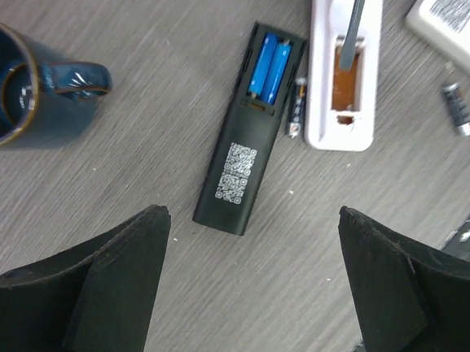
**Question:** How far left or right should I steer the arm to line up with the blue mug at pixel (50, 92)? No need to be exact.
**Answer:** left: 10 cm

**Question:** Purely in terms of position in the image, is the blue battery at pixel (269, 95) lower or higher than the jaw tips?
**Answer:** higher

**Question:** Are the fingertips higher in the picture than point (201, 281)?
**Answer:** yes

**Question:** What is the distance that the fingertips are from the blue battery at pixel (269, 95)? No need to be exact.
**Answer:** 11 cm

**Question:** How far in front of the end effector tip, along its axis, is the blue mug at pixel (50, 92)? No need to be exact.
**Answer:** 5 cm

